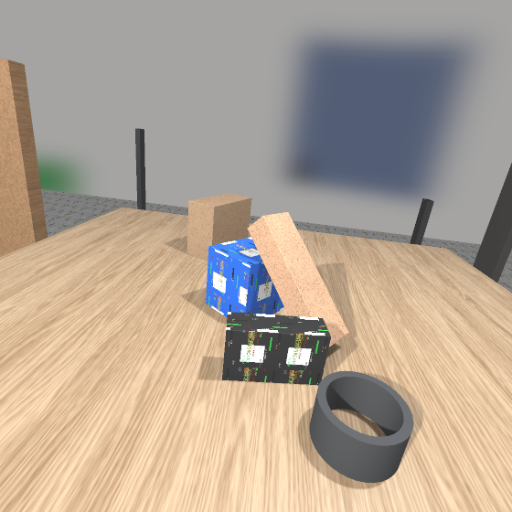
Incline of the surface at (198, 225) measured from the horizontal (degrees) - 90°
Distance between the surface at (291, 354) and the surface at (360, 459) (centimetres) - 13 cm
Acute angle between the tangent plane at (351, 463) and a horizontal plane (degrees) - 90°
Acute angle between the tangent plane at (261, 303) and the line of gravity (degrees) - 0°
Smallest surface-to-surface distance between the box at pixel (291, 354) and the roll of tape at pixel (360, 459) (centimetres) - 3 cm
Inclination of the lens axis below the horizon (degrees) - 21°
